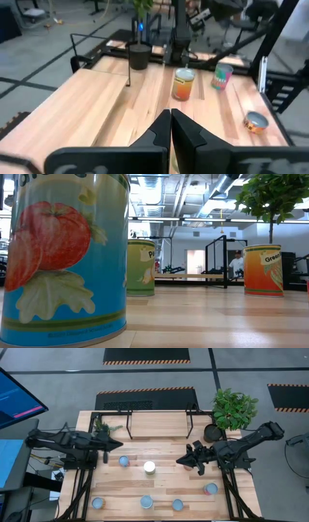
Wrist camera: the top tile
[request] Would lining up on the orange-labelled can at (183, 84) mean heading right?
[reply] Yep
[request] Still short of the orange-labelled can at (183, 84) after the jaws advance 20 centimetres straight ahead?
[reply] Yep
